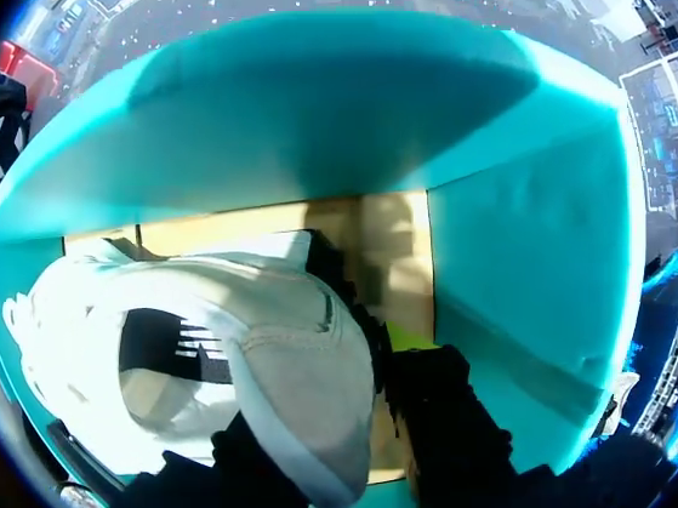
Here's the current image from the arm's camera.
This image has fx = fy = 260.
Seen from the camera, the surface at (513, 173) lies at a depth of 7.0 cm.
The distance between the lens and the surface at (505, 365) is 8.5 cm.
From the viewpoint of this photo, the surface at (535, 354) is 6.6 cm away.
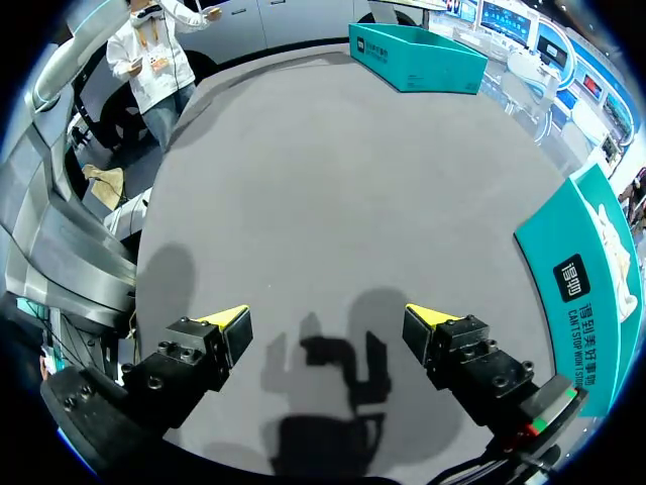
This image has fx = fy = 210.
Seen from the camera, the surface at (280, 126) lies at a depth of 38.2 cm.
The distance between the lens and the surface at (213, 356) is 6.4 cm.
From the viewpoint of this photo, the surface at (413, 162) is 31.1 cm away.
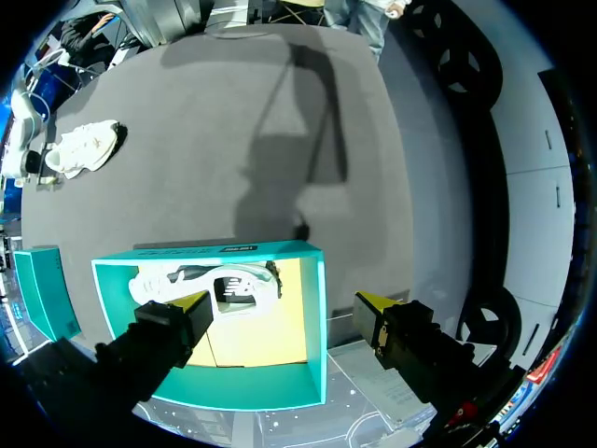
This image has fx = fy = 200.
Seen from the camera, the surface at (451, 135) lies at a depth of 124.3 cm.
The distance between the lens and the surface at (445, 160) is 121.4 cm.
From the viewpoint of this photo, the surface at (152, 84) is 31.9 cm away.
